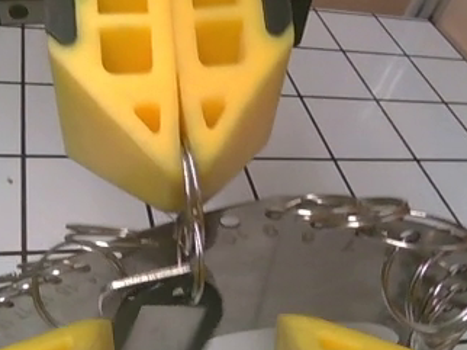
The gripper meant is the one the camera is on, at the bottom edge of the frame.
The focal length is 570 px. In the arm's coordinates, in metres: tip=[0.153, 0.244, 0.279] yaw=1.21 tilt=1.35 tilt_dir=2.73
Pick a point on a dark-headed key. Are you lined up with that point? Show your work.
Dark-headed key: pixel (155, 343)
Going straight down, the gripper lands: below the image
Offset right in the image ~ -0.002 m
Offset up in the image ~ 0.015 m
Image right, in the arm's axes = (cos(yaw), sin(yaw)) = (cos(1.21), sin(1.21)) = (0.353, 0.936)
Image up, in the arm's axes = (-sin(yaw), cos(yaw)) = (-0.936, 0.353)
Move = offset right * image right + offset up * image up = -0.002 * (0.353, 0.936) + 0.015 * (-0.936, 0.353) = (-0.015, 0.003) m
Target = tip + move = (0.153, 0.244) + (-0.015, 0.003) = (0.138, 0.247) m
Length of the move = sqrt((-0.015)**2 + 0.003**2) = 0.015 m
Lined up (within 0.02 m)? 0.015 < 0.02, so yes
